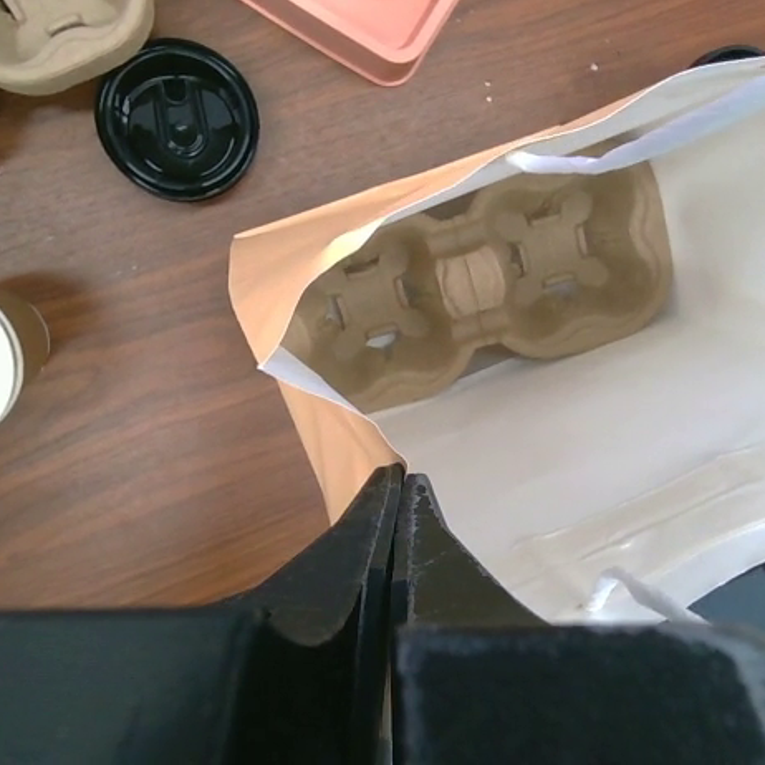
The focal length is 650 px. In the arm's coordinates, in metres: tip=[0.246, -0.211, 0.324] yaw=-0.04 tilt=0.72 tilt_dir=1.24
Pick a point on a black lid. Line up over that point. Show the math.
Black lid: at (174, 110)
Where the gripper would land: (308, 339)
Gap right in the image ≈ -0.079 m
Gap up in the image ≈ 0.141 m
Image right, in the arm's axes = (cos(yaw), sin(yaw)) = (cos(-0.04), sin(-0.04)) = (0.999, -0.040)
Image up, in the arm's axes = (-sin(yaw), cos(yaw)) = (0.040, 0.999)
Move = gap right × image right + gap up × image up = -0.079 × (0.999, -0.040) + 0.141 × (0.040, 0.999) = (-0.073, 0.144) m
Goal = tip + move = (0.246, -0.211) + (-0.073, 0.144) = (0.173, -0.067) m
Distance to move = √((-0.073)² + 0.144²) = 0.161 m
Lined up before moving (within 0.02 m)? 0.161 ≥ 0.02, so no
